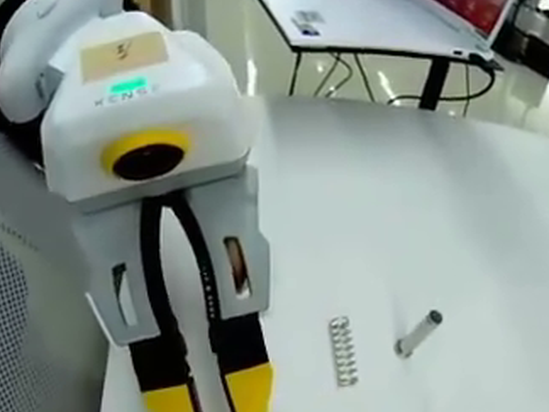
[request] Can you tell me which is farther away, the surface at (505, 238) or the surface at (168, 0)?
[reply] the surface at (168, 0)
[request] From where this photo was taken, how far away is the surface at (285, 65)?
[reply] approximately 87.1 inches
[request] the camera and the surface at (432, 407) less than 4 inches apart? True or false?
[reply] false
